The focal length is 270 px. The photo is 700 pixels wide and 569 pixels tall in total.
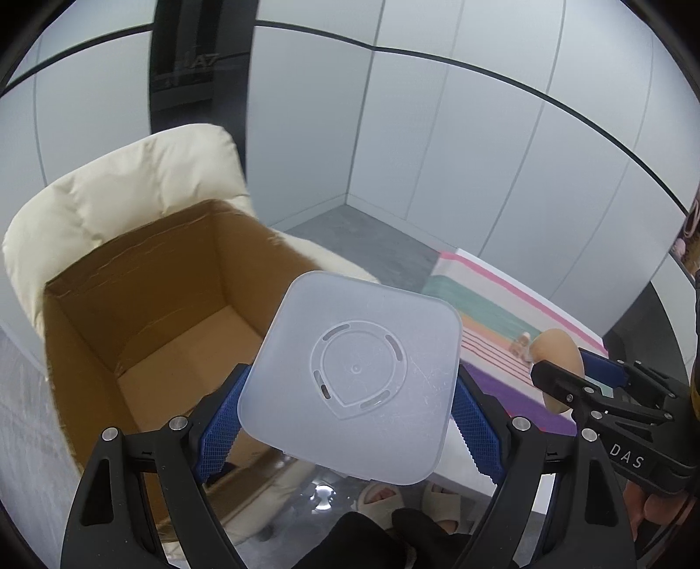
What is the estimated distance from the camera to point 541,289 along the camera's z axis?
115.2 cm

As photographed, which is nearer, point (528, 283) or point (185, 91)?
point (528, 283)

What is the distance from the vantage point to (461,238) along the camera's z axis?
133.3 centimetres

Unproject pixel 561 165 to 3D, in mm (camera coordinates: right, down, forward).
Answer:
(939, -572, 791)

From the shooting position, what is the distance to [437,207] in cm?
132.6

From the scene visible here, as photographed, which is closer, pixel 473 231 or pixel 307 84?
pixel 307 84

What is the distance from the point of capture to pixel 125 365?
317mm

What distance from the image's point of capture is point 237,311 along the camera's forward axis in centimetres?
45.1

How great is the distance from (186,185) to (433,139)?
1.174 metres

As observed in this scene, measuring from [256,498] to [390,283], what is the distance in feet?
3.484

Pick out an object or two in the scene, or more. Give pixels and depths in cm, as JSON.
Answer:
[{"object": "cream padded chair", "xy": [131, 184], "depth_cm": 32.5}, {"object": "open cardboard box", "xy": [145, 315], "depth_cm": 32.5}]

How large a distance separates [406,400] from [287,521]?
722mm

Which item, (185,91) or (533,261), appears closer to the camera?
(533,261)

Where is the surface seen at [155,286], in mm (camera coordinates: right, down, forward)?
(-280, -13, 319)

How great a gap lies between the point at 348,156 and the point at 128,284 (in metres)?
1.433

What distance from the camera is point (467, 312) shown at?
497 mm

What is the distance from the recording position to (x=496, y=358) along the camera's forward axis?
0.428m

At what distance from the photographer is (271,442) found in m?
0.087
